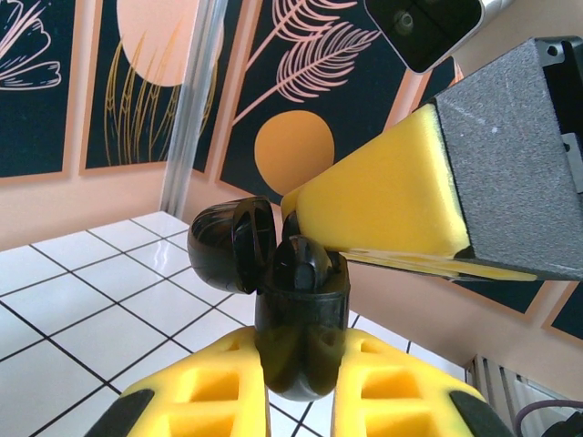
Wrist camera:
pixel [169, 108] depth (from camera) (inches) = 30
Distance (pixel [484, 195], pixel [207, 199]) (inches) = 32
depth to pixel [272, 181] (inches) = 30
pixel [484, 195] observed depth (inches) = 3
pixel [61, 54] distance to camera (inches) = 20
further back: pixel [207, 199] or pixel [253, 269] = pixel [207, 199]
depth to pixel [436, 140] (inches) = 3
